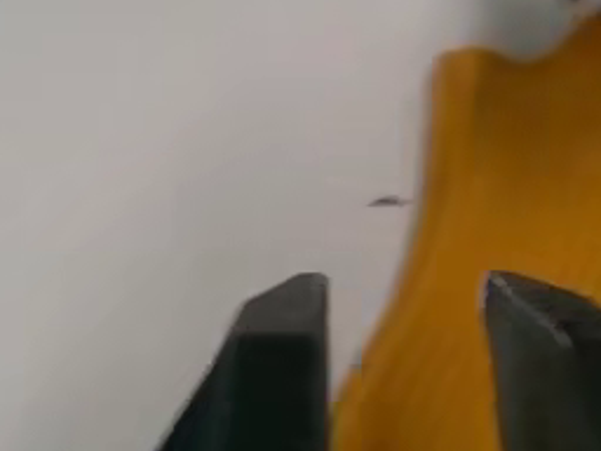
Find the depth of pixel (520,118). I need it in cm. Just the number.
20.1
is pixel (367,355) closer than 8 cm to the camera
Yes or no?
no
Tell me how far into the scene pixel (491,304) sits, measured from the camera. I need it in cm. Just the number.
9.9
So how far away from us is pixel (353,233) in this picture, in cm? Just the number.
18.7
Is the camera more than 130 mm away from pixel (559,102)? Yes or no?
yes
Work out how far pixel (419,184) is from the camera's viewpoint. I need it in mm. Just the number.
196
